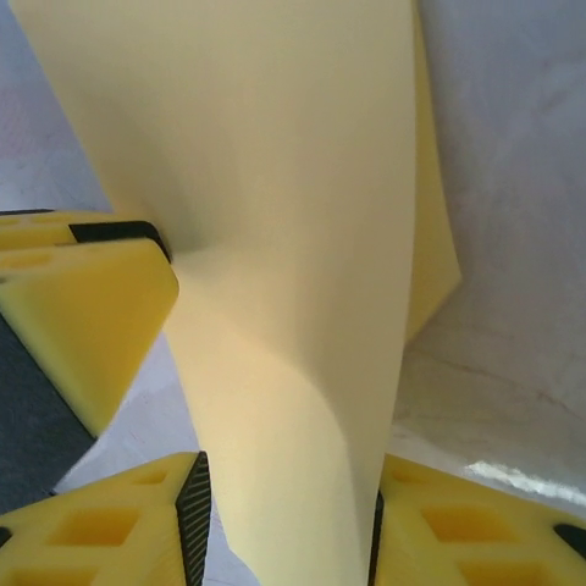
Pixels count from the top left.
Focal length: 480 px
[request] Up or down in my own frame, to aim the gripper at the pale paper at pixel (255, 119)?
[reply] Up
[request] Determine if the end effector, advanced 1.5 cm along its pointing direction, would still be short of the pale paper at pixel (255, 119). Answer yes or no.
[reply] Yes
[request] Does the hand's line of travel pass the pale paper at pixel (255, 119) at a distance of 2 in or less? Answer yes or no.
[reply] No
